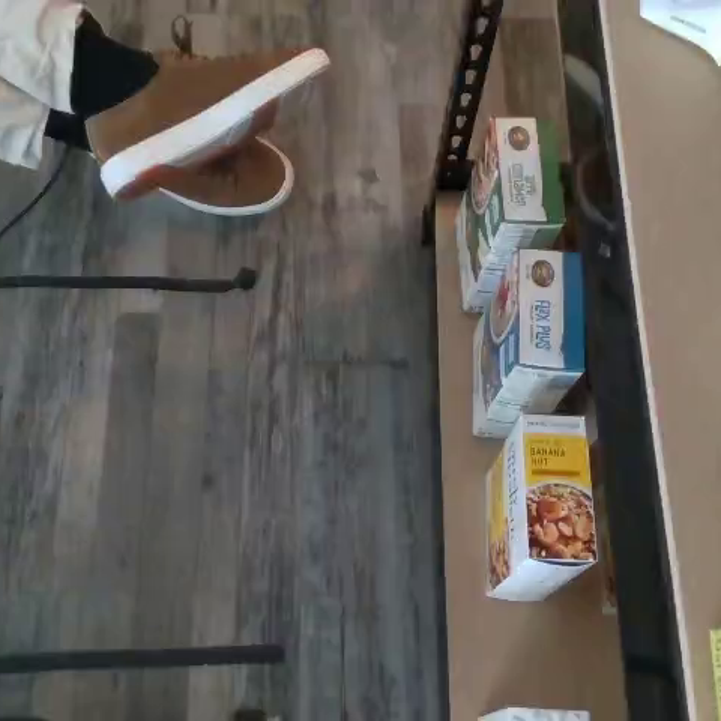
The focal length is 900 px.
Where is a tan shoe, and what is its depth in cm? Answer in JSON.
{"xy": [248, 181], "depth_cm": 119.1}
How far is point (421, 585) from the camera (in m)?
1.017
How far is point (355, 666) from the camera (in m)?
0.990
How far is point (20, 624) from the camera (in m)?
1.017
